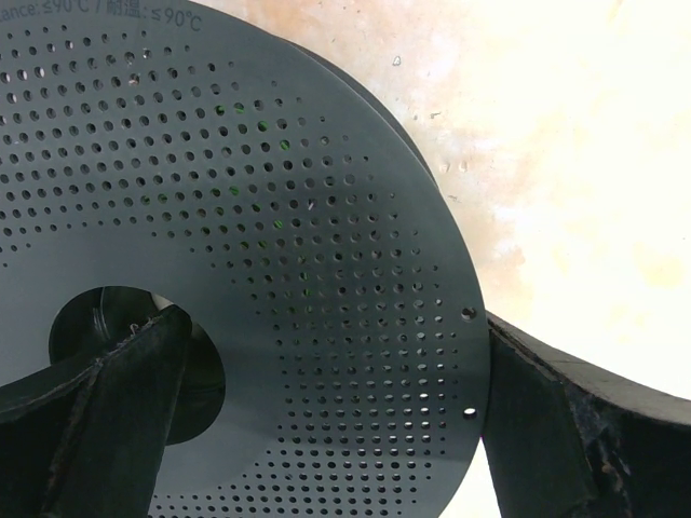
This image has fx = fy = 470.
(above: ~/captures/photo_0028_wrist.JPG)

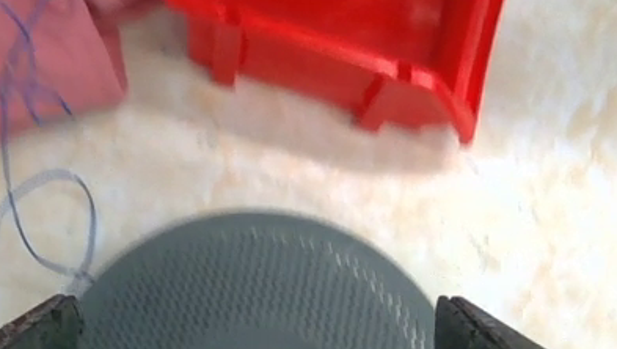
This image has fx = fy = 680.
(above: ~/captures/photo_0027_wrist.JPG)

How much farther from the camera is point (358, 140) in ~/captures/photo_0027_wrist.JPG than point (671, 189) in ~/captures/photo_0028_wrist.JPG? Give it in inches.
9.7 in.

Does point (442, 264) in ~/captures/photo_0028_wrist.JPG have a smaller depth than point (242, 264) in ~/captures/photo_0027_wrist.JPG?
Yes.

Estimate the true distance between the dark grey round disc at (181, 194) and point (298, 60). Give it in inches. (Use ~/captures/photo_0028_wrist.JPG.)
1.6 in.

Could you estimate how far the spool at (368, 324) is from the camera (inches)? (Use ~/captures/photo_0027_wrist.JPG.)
12.4 in.

